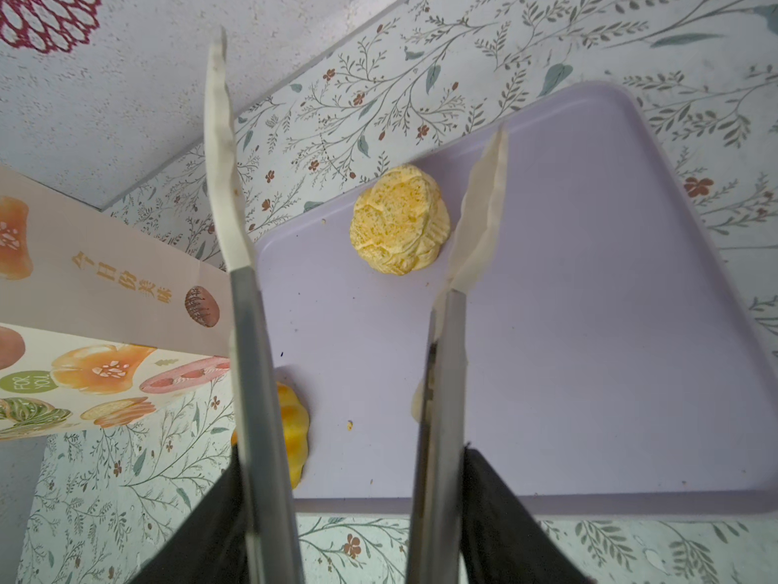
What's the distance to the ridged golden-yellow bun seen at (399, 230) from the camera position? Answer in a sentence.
The ridged golden-yellow bun seen at (399, 230) sits 25.5 cm from the camera.
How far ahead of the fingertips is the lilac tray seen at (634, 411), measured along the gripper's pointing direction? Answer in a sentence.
Projected onto the approach axis, the distance from the fingertips to the lilac tray comes to 8.1 cm.
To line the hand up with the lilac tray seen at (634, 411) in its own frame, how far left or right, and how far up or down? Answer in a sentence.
The in-plane displacement from the gripper axis to the lilac tray seen at (634, 411) amounts to 16.5 cm to the right and 6.9 cm down.
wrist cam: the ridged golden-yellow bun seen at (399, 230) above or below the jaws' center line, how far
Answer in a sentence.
From the hand camera's perspective, the ridged golden-yellow bun seen at (399, 230) is offset from the gripper centerline by 0.3 cm up.
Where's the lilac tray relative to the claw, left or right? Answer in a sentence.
Relative to the gripper, the lilac tray is on the right.
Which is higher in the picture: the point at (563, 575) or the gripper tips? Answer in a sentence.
The gripper tips are higher in the picture.
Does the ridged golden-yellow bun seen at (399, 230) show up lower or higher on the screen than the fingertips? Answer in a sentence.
In the picture, the ridged golden-yellow bun seen at (399, 230) appears higher than the fingertips.
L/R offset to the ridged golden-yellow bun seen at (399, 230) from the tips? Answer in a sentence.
Seen from the wrist camera, the ridged golden-yellow bun seen at (399, 230) is offset from the fingertips by 3.2 cm to the right.
